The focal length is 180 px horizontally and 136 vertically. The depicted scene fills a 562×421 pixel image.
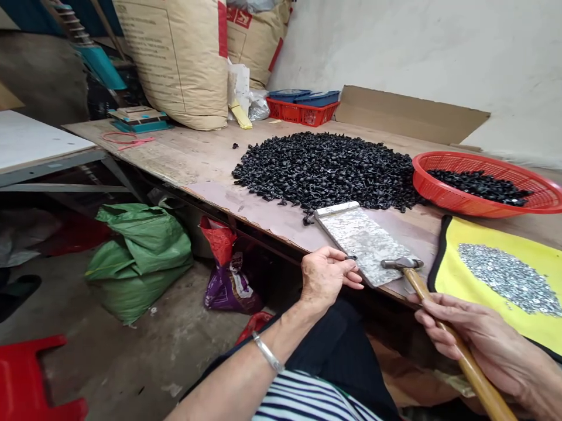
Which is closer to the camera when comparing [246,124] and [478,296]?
[478,296]

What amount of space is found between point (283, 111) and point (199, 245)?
95.8 cm

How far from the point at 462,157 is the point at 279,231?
606 mm

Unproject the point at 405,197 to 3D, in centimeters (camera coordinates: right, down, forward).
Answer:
(32.1, -4.5, 47.3)

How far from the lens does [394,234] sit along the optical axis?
0.388m

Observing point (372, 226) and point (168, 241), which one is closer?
point (372, 226)

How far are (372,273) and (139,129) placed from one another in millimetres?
993

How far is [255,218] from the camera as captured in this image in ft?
1.304

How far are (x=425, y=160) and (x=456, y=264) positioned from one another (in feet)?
1.260

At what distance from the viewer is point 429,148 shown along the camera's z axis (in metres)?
0.789

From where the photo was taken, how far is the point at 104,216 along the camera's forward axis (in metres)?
0.802

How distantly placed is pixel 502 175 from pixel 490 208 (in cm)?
27.0

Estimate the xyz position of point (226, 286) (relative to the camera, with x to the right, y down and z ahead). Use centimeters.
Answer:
(-22.7, 41.7, 77.4)

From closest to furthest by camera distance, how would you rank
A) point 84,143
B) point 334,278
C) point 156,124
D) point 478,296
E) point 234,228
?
point 334,278
point 478,296
point 234,228
point 84,143
point 156,124

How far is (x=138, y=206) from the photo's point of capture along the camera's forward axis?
791 mm

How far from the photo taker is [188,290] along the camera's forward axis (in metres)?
0.953

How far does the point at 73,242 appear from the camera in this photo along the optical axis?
1.207 meters

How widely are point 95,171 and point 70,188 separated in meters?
0.628

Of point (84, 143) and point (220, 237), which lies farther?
point (84, 143)

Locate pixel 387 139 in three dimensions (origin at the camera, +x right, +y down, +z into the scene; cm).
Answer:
(49.0, -43.8, 84.4)

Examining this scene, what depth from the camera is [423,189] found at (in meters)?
0.447

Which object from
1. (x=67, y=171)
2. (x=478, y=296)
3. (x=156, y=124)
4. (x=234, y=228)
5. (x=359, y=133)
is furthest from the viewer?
(x=67, y=171)

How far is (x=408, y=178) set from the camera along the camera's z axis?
515 mm
